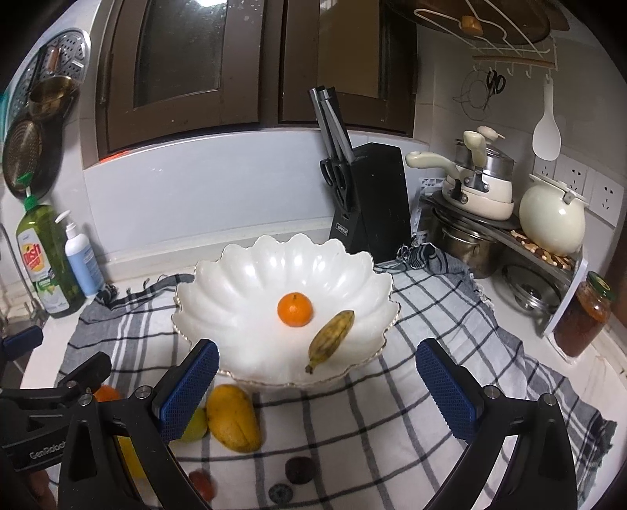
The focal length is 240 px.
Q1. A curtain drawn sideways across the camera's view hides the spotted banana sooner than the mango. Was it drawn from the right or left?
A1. Right

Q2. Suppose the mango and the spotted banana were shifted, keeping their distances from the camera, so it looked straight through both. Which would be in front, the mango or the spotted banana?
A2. The mango

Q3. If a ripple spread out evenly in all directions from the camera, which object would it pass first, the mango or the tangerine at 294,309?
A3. The mango

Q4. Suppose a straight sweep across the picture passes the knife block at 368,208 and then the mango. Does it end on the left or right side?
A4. Left

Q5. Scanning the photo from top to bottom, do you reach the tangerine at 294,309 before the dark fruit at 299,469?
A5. Yes

